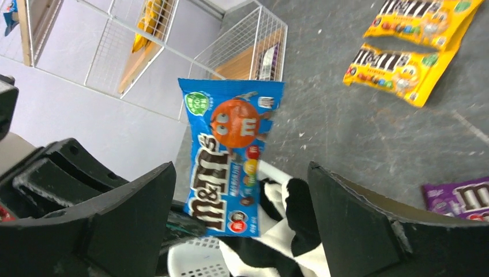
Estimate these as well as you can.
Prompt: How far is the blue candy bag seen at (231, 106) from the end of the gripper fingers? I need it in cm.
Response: 3.9 cm.

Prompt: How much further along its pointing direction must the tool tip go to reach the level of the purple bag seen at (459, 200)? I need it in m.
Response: 0.021 m from the fingertips.

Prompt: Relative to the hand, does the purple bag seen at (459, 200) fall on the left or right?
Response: Right, that's it.

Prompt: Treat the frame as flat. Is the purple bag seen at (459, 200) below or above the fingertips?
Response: The purple bag seen at (459, 200) appears below the fingertips in the frame.

